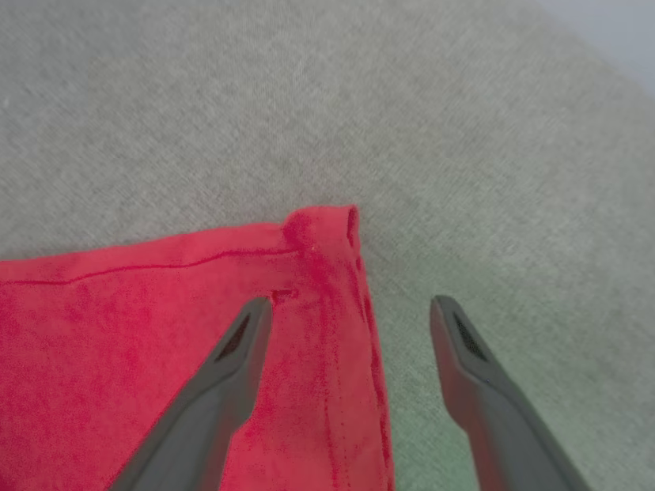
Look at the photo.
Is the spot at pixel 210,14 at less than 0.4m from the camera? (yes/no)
yes
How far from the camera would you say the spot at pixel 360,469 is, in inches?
5.2in
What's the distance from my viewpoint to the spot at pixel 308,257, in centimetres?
13.7cm
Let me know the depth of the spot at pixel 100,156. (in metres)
0.154m
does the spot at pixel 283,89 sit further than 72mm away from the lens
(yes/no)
yes
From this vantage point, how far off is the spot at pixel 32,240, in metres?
0.147m
